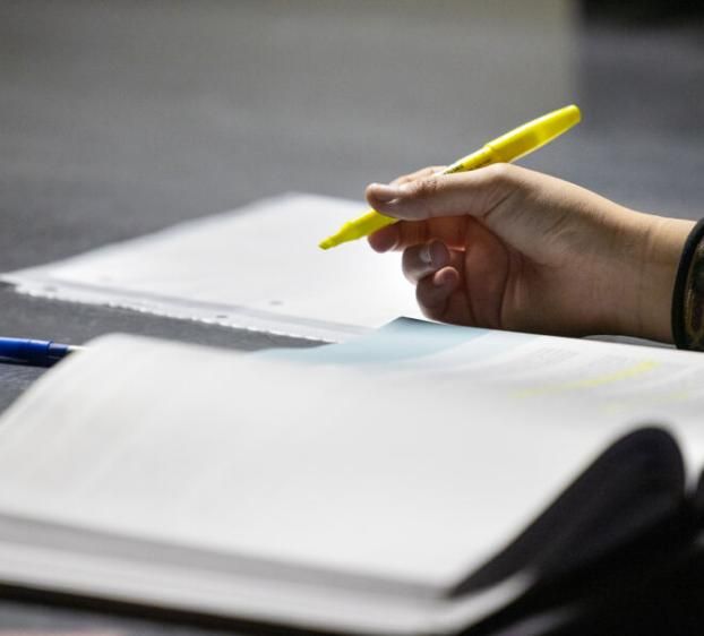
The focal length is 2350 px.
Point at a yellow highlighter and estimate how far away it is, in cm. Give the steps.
Position in the image: (472, 162)
Opposite edges: (320, 246), (578, 110)
Size in the image = √((578 - 320)² + (246 - 110)²) = 292 px
Physical size ≈ 13.2 cm
Depth = focal length · physical size / size in the image = 2350 · 13.2 / 292 = 106.2 cm
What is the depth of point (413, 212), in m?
1.01
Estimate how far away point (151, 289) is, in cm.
109.4
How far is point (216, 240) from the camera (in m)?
1.22
